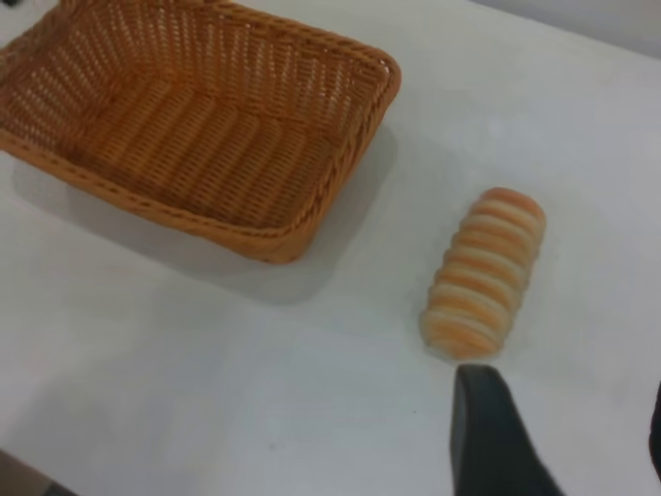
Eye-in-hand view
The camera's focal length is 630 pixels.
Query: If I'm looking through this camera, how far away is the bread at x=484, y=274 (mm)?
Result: 462 mm
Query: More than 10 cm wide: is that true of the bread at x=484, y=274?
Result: no
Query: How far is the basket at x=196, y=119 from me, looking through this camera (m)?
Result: 0.584 m
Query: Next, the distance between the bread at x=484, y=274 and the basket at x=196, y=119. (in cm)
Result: 30.0 cm
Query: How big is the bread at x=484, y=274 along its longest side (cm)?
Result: 14.4 cm
